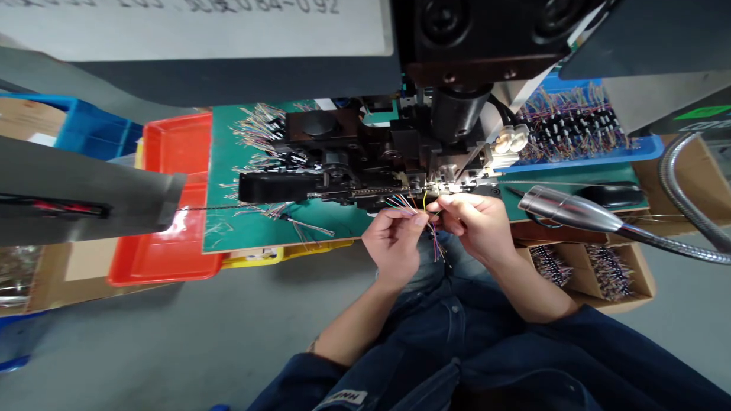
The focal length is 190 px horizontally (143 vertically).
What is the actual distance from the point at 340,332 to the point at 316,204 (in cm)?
26.9

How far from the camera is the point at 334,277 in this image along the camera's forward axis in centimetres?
107.6

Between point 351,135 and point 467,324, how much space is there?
38.7 centimetres

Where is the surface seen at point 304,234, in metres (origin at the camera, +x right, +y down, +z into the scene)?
(-0.100, 0.069, 0.375)

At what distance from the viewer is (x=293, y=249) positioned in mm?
655

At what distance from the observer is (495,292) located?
11.88 inches

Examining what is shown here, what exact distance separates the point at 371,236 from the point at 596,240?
598mm

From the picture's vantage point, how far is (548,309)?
0.657 ft

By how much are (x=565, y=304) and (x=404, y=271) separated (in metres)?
0.260

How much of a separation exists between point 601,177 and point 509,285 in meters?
0.332

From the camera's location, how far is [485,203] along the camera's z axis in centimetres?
19.5

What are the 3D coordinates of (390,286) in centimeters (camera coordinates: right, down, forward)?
(3.3, 14.0, 24.2)

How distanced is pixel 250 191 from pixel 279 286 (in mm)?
1217

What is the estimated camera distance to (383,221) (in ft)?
0.752

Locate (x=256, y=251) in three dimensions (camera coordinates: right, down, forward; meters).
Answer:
(-0.270, 0.162, 0.599)

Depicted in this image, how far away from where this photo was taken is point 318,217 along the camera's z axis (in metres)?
0.372

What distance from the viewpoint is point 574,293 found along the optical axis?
650 mm

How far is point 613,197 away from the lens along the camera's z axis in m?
0.222
